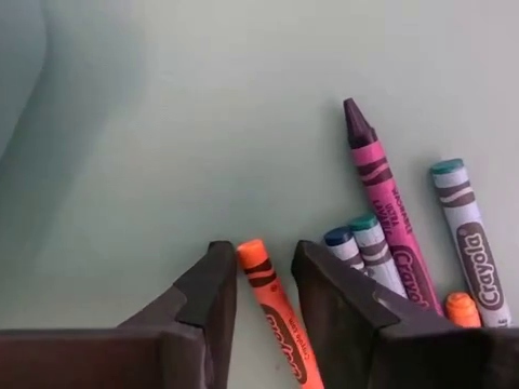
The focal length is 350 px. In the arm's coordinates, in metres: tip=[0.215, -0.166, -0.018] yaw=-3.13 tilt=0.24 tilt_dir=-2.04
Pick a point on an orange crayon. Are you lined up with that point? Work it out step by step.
Orange crayon: at (283, 320)
Going straight down, the gripper lands at: (265, 257)
Offset right in the picture: about 0.004 m
Offset up in the picture: about -0.017 m
Picture right, in the arm's axes = (cos(yaw), sin(yaw)) = (cos(-3.13), sin(-3.13)) = (-1.000, -0.012)
Picture up, in the arm's axes = (-sin(yaw), cos(yaw)) = (0.012, -1.000)
Move = offset right * picture right + offset up * picture up = 0.004 * (-1.000, -0.012) + (-0.017) * (0.012, -1.000) = (-0.004, 0.017) m
Target = tip + move = (0.215, -0.166) + (-0.004, 0.017) = (0.211, -0.149) m
Length of the move = sqrt((-0.004)^2 + 0.017^2) = 0.017 m
Lined up (within 0.02 m)? 0.017 < 0.02, so yes
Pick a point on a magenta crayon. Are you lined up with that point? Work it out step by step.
Magenta crayon: at (374, 171)
Going straight down, the gripper lands at: (265, 257)
Offset right in the picture: about 0.027 m
Offset up in the picture: about 0.027 m
Picture right, in the arm's axes = (cos(yaw), sin(yaw)) = (cos(-3.13), sin(-3.13)) = (-1.000, -0.012)
Picture up, in the arm's axes = (-sin(yaw), cos(yaw)) = (0.012, -1.000)
Move = offset right * picture right + offset up * picture up = 0.027 * (-1.000, -0.012) + 0.027 * (0.012, -1.000) = (-0.027, -0.027) m
Target = tip + move = (0.215, -0.166) + (-0.027, -0.027) = (0.188, -0.193) m
Length of the move = sqrt((-0.027)^2 + (-0.027)^2) = 0.038 m
Lined up (within 0.02 m)? 0.038 >= 0.02, so no
